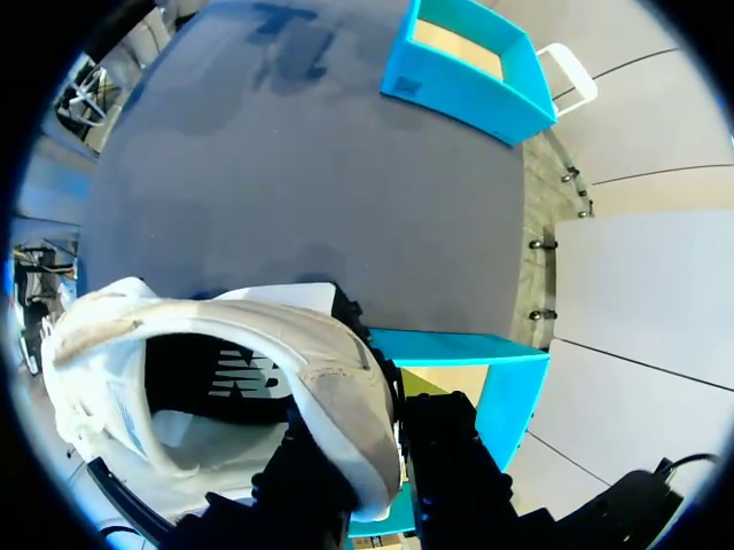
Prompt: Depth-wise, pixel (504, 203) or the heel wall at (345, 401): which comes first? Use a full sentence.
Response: Comparing how far pixel (504, 203) and the heel wall at (345, 401) are from the camera, the nearer is the heel wall at (345, 401).

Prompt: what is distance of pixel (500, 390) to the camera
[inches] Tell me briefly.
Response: Looking through the camera, pixel (500, 390) is about 14.8in away.

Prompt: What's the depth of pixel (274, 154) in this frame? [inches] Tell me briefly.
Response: Looking through the camera, pixel (274, 154) is about 12.0in away.

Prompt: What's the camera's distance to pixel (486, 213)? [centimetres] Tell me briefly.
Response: Pixel (486, 213) has a depth from the camera of 40.5cm.

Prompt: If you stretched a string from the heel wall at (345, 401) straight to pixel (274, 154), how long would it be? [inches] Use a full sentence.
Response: The direct distance between the heel wall at (345, 401) and pixel (274, 154) works out to 14.4in.

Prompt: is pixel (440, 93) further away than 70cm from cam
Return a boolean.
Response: false

